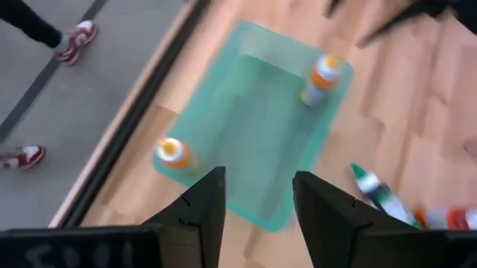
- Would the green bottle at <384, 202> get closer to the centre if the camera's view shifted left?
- no
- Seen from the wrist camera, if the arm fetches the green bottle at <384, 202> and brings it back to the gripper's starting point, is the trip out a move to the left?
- no
